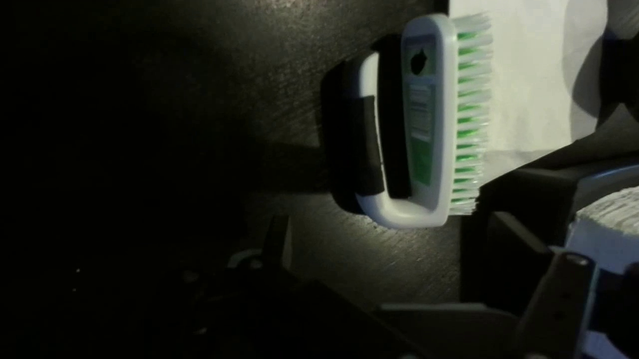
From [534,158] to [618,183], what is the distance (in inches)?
2.55

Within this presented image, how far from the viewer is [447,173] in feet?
0.567

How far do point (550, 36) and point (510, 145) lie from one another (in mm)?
78

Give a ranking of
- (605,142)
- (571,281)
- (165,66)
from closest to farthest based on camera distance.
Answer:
(571,281), (165,66), (605,142)

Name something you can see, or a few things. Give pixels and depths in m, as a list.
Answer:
- napkin (533,74): 0.246 m
- brush (422,120): 0.177 m
- handle (368,144): 0.164 m

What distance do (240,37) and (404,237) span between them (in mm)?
140

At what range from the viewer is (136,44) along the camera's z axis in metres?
0.135

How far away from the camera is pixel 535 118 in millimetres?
255

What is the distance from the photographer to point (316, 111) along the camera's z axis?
0.571 ft

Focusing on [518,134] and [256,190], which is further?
[518,134]

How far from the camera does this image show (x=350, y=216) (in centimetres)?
19.5

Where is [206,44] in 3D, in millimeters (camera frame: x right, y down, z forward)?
(-46, -55, 146)

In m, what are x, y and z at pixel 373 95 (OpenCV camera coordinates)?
(0.022, -0.038, 0.161)

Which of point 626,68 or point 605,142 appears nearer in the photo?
point 626,68

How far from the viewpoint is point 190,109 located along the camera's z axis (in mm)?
148

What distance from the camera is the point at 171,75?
14.3cm

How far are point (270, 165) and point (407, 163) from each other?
3.12 inches

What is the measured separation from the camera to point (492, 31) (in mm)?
219
